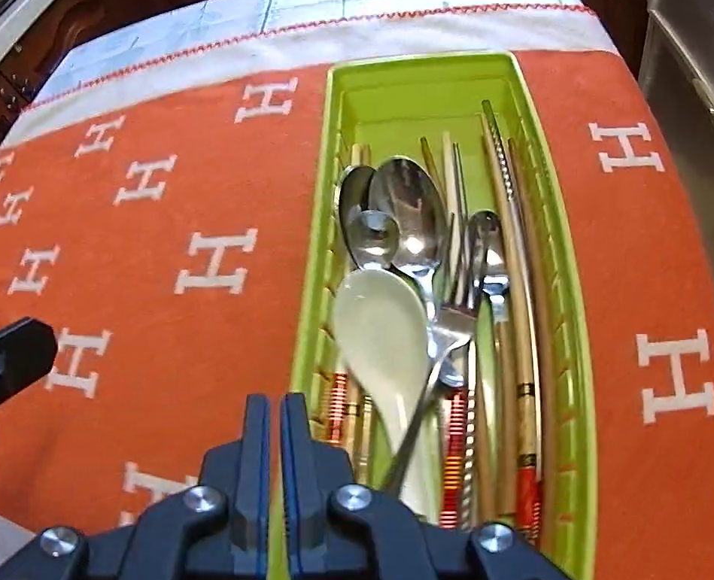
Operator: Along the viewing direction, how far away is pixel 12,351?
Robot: 10.3 cm
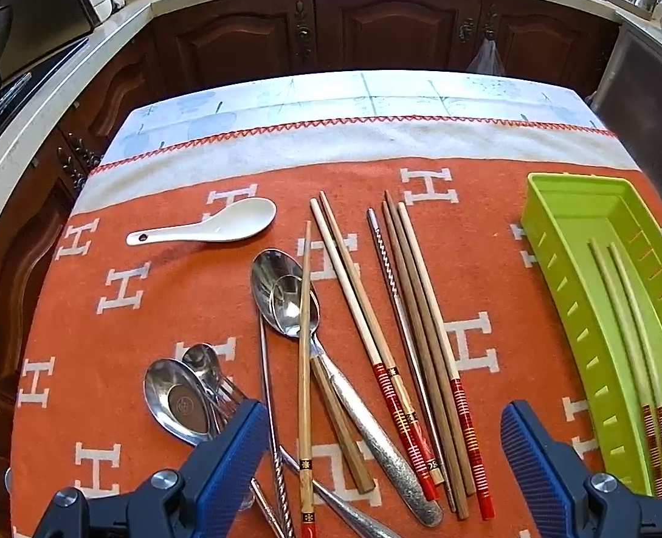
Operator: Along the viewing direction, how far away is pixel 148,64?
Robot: 65.7 cm
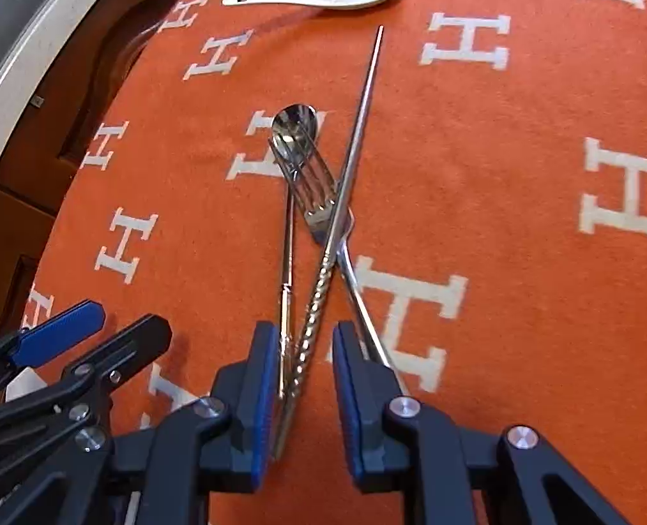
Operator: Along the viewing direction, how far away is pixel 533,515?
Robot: 4.9 cm
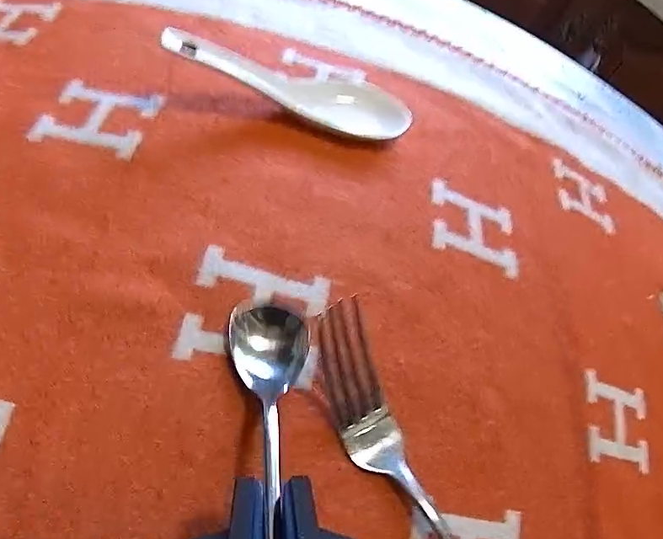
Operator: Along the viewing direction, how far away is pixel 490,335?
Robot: 20.2 cm
